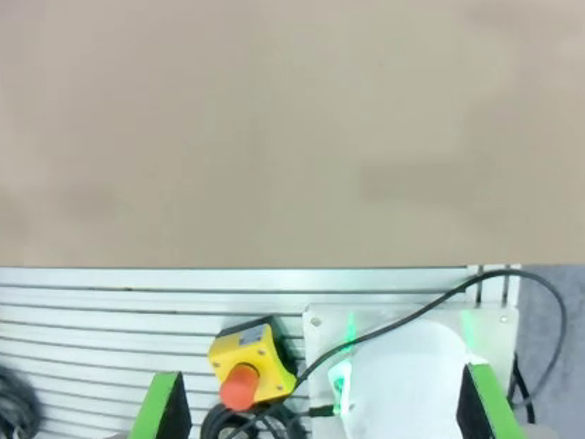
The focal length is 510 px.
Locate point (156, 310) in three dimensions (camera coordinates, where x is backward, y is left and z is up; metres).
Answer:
(-0.607, 0.167, -0.110)

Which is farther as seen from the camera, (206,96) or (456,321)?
(456,321)

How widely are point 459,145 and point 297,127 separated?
4.59 inches

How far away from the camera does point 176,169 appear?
1.278 ft

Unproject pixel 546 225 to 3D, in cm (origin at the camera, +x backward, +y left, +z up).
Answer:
(-36.0, -19.4, -0.4)

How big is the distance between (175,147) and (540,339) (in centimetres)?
133.4

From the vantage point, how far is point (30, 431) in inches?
27.55

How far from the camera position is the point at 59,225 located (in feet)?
1.396

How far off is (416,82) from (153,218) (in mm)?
230

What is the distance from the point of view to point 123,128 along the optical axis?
384 millimetres

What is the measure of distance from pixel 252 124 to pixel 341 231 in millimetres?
104

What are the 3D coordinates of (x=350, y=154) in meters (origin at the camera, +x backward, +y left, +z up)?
(-0.365, -0.042, 0.047)

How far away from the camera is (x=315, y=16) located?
1.096 ft

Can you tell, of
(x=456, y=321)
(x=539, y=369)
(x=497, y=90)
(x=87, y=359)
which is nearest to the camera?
(x=497, y=90)

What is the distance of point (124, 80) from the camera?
371 mm

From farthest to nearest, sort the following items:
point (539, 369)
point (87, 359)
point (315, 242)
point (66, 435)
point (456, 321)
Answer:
point (539, 369) → point (66, 435) → point (87, 359) → point (456, 321) → point (315, 242)

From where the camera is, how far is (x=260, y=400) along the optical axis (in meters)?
0.547

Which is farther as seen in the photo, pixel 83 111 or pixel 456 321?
pixel 456 321

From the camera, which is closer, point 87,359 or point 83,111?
point 83,111

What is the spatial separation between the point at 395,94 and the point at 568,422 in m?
1.602

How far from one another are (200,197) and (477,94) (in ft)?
0.723

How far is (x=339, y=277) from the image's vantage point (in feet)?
1.805

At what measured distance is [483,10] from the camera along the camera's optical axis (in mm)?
314
